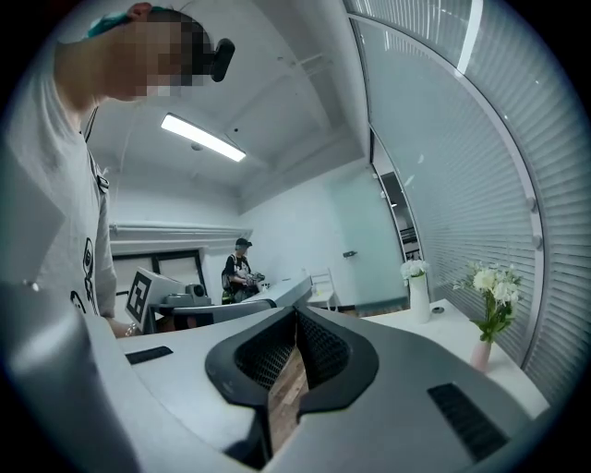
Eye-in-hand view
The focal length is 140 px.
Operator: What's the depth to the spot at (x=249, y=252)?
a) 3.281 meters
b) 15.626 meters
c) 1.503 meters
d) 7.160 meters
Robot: a
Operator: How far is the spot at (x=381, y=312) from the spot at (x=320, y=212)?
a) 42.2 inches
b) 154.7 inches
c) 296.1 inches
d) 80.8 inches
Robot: d
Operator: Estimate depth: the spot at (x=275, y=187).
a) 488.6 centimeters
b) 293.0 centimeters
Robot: b
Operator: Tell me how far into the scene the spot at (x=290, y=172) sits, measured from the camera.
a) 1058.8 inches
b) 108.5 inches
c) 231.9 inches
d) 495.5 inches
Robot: b
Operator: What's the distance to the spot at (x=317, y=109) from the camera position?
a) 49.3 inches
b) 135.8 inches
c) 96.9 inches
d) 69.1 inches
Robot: d
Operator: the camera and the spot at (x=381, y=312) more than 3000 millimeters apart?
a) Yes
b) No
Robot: b
